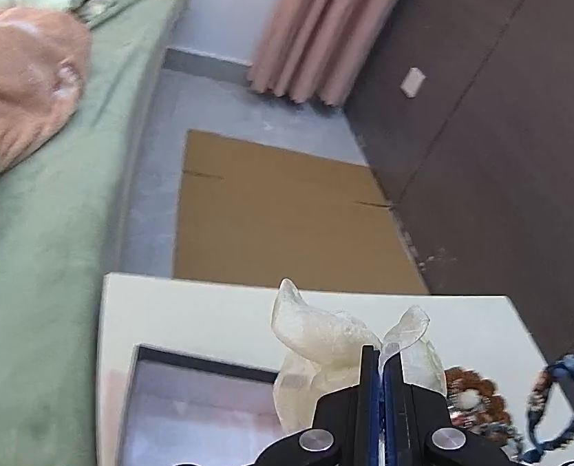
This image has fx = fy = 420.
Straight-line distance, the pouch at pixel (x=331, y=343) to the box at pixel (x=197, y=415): 178mm.
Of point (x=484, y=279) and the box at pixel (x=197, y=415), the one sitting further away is point (x=484, y=279).
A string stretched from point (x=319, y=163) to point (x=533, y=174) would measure 778mm.
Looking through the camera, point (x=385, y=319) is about 387mm away.
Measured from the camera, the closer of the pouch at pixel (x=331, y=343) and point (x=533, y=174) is the pouch at pixel (x=331, y=343).
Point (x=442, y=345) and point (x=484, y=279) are 654mm apart.
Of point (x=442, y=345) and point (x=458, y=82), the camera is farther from point (x=458, y=82).
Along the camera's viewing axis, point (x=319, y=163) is 1475mm out.
